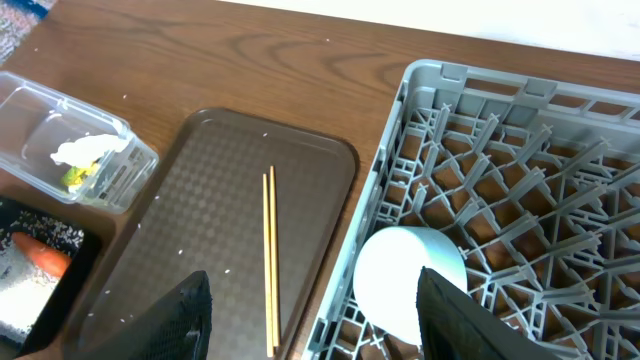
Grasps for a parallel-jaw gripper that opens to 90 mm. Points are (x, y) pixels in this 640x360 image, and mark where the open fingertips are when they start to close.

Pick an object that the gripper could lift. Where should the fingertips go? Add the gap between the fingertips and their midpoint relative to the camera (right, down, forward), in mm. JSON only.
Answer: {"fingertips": [[515, 173], [535, 196]], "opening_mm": 32, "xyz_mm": [240, 8, 369]}

